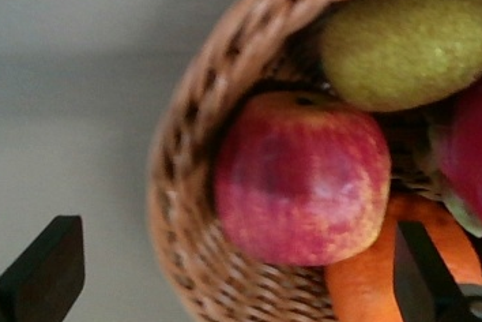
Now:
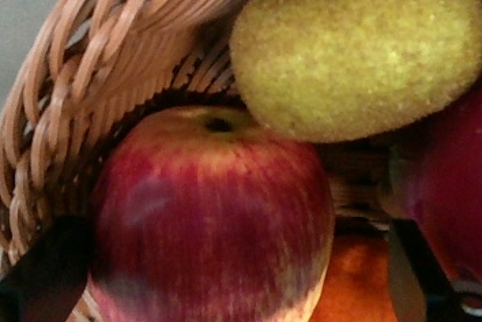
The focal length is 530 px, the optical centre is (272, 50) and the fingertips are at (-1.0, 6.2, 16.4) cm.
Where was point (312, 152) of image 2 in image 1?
[375, 120]
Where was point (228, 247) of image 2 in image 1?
[329, 176]
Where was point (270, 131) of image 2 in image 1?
[349, 104]
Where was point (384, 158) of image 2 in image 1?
[420, 130]
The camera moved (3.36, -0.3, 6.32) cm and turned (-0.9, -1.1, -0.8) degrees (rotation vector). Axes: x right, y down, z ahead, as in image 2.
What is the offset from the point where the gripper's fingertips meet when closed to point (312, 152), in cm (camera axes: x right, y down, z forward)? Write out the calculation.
In image 1: (375, 120)
Lens distortion: small
With the camera's turn undone = (375, 120) rotated by (0.9, 1.1, 0.8) degrees = (384, 113)
Parallax in x = 384 - 312 = 72 px
Pixels from centre = 384 - 272 = 112 px
Depth = (focal length * move right - pixels from centre * move ahead) / parallax = (530 * 3.36 - 112 * 6.32) / 72 = (1780.8 - 707.84) / 72 = 1072.96 / 72 = 14.9 cm
Right of the camera = (x - centre x) * depth / focal length = (312 - 272) * 14.9 / 530 = 1.1 cm
Down from the camera = (y - centre y) * depth / focal length = (152 - 50) * 14.9 / 530 = 2.9 cm
From the fingertips = (right, down, depth) - fingertips = (1.1, 2.9, 14.9) - (-1.0, 6.2, 16.4) = (2.1, -3.3, -1.5) cm
Would the fingertips close on that exact spot? no
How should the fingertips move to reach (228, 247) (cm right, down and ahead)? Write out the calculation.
In image 1: (329, 176)
Lens distortion: small
With the camera's turn undone = (329, 176) rotated by (0.9, 1.1, 0.8) degrees = (337, 168)
Parallax in x = 337 - 228 = 109 px
Pixels from centre = 337 - 272 = 65 px
Depth = (focal length * move right - pixels from centre * move ahead) / parallax = (530 * 3.36 - 65 * 6.32) / 109 = (1780.8 - 410.8) / 109 = 1370 / 109 = 12.6 cm
Right of the camera = (x - centre x) * depth / focal length = (228 - 272) * 12.6 / 530 = -1.0 cm
Down from the camera = (y - centre y) * depth / focal length = (247 - 50) * 12.6 / 530 = 4.7 cm
From the fingertips = (right, down, depth) - fingertips = (-1.0, 4.7, 12.6) - (-1.0, 6.2, 16.4) = (0.0, -1.5, -3.8) cm
Would the fingertips close on that exact spot? no
